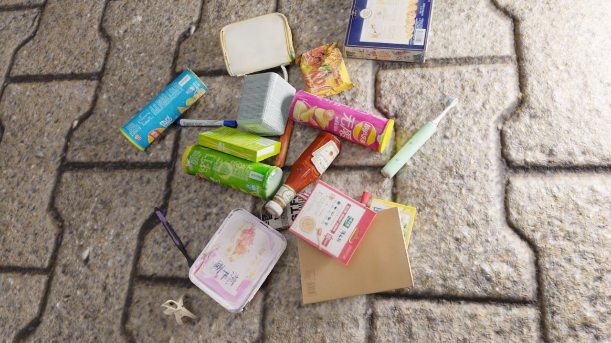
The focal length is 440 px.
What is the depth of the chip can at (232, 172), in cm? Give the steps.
Opposite edges: (183, 153), (280, 185)
Physical size across the view ≈ 21.3 cm
Apparent size = sqrt((280 - 183)^2 + (185 - 153)^2) = 102 px
Depth = focal length * physical size / apparent size = 440 * 21.3 / 102 = 91.9 cm
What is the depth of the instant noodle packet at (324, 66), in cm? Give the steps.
Opposite edges: (316, 47), (333, 94)
Physical size across the view ≈ 11.3 cm
Apparent size = sqrt((333 - 316)^2 + (94 - 47)^2) = 50 px
Depth = focal length * physical size / apparent size = 440 * 11.3 / 50 = 99.4 cm
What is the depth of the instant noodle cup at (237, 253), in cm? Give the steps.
Opposite edges: (265, 222), (210, 297)
Physical size across the view ≈ 18.3 cm
Apparent size = sqrt((265 - 210)^2 + (297 - 222)^2) = 93 px
Depth = focal length * physical size / apparent size = 440 * 18.3 / 93 = 86.6 cm
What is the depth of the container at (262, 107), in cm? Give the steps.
Opposite edges: (267, 72), (267, 135)
Physical size across the view ≈ 13.7 cm
Apparent size = 135 - 72 = 63 px
Depth = focal length * physical size / apparent size = 440 * 13.7 / 63 = 95.7 cm
